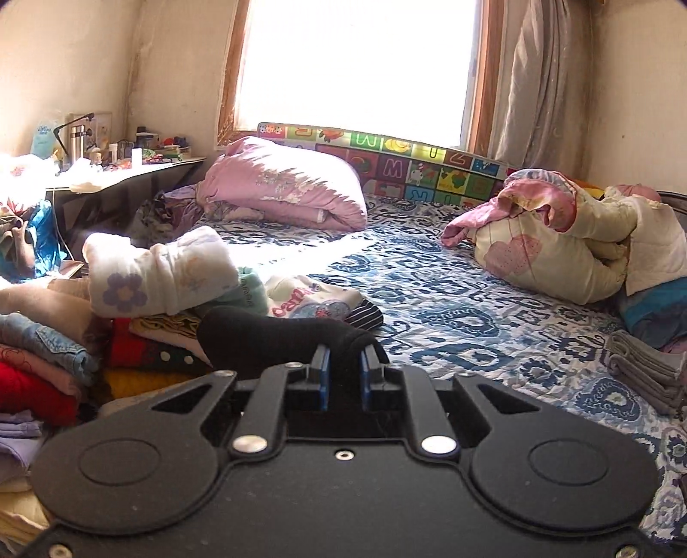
I want to know how far the spot at pixel (475, 69) is from the spot at pixel (561, 177). I need it in m.
Answer:
1.16 meters
Give me the range from the camera to the spot at pixel (522, 420). I need it in m.
Answer:
0.06 meters
The spot at pixel (183, 213) and the spot at pixel (561, 177): which is further from the camera?
Answer:
the spot at pixel (183, 213)
Estimate how far from the lens the spot at pixel (159, 154) is. I need it in m.
Answer:
1.38 meters
camera to the spot at pixel (292, 91) distance pls
I need it in m.
Answer:
1.58 meters
what is distance of the spot at pixel (361, 162) to the camera
I need it in m.
Answer:
1.67 meters
